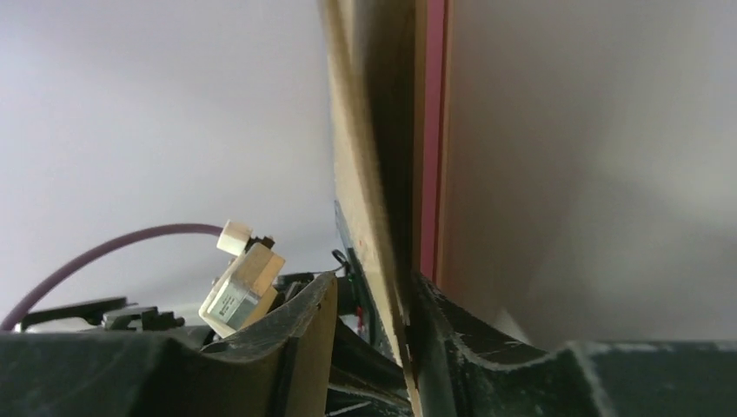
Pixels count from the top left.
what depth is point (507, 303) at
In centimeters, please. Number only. 15.9
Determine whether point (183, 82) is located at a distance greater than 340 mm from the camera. Yes
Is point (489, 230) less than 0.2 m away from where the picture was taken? Yes
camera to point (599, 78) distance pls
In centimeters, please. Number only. 9.9
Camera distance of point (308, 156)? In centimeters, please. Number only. 79.5
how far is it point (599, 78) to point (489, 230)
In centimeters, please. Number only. 8.2
